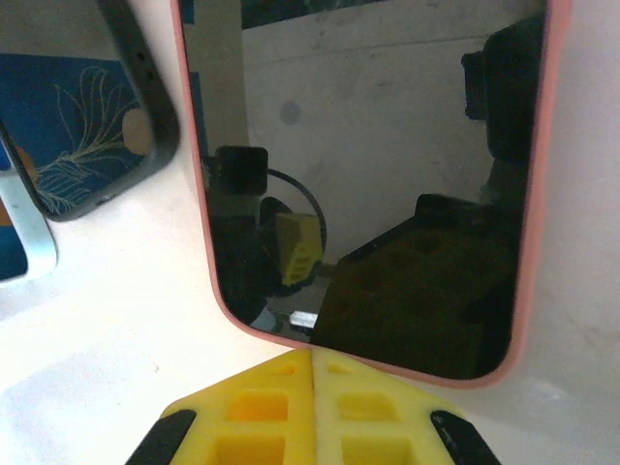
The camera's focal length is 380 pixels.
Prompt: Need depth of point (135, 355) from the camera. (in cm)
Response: That's 15.0 cm.

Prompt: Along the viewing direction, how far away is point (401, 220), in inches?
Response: That's 3.2 in.

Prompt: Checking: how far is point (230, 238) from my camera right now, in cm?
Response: Roughly 10.3 cm from the viewpoint.

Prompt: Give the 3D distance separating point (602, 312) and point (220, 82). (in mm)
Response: Around 95 mm.

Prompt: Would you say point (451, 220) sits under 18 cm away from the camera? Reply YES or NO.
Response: YES

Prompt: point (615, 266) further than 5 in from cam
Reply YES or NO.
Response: NO

